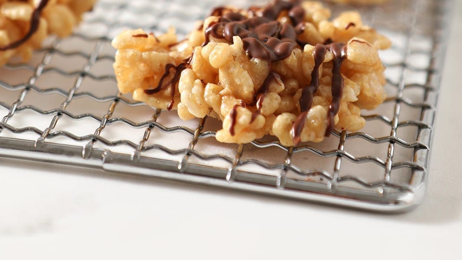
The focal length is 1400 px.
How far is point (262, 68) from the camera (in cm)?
40.5
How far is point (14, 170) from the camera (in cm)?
39.7
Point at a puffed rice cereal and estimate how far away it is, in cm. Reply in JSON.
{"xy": [261, 71], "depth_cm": 40.5}
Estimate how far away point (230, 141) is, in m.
0.395
